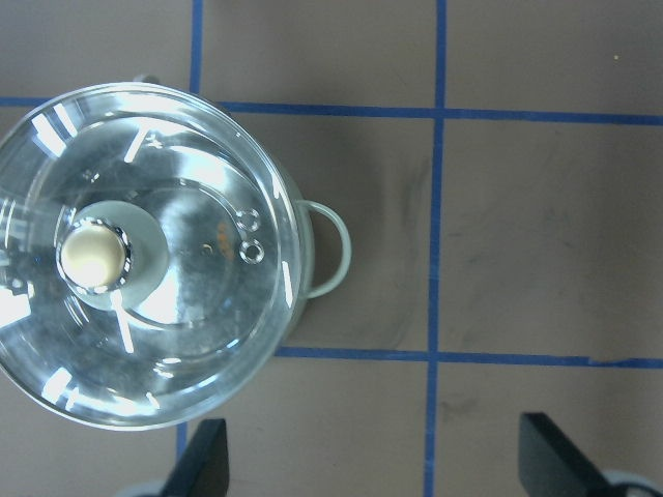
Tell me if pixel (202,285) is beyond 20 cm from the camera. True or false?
True.
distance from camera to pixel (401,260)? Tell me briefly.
Pixel (401,260) sits 46.8 cm from the camera.
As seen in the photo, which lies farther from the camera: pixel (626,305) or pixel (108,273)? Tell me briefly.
Of pixel (626,305) and pixel (108,273), the one farther from the camera is pixel (626,305).
